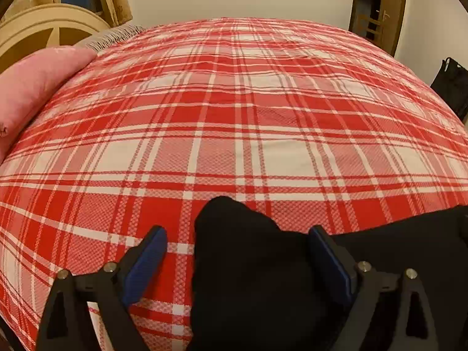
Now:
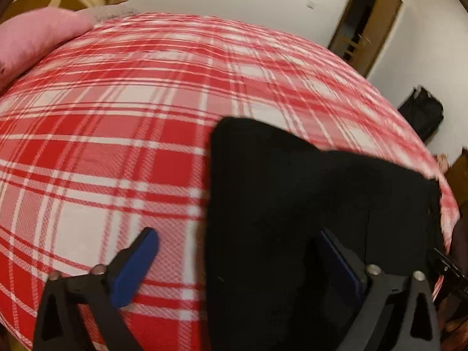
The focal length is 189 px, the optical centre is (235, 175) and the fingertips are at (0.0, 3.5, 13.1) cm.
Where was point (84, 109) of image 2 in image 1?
[69, 183]
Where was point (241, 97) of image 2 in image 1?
[249, 132]
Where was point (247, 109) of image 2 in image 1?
[256, 152]
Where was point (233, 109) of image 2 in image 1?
[235, 157]
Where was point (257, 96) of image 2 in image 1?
[272, 123]
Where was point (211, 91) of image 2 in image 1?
[208, 132]
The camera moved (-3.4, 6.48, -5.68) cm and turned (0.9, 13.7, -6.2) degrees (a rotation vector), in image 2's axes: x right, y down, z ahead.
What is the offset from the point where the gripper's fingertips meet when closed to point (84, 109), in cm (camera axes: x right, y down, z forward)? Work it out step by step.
In image 1: (69, 183)
Lens distortion: too large to triangulate
Depth by eye ≈ 15.5 cm
Right of the camera ≈ -17.3 cm
Down from the camera ≈ -7.7 cm
Offset = (right, down, depth) - fingertips = (-17.3, -7.7, 15.5) - (0.0, 3.5, 13.1) = (-17.3, -11.2, 2.4) cm
Would the fingertips close on that exact spot? no
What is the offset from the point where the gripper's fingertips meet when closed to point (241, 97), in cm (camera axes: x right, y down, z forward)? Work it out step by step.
In image 1: (249, 132)
Lens distortion: too large to triangulate
Depth by eye ≈ 24.1 cm
Right of the camera ≈ 0.8 cm
Down from the camera ≈ -10.6 cm
Offset = (right, down, depth) - fingertips = (0.8, -10.6, 24.1) - (0.0, 3.5, 13.1) = (0.8, -14.1, 11.0) cm
Would the fingertips close on that exact spot? no
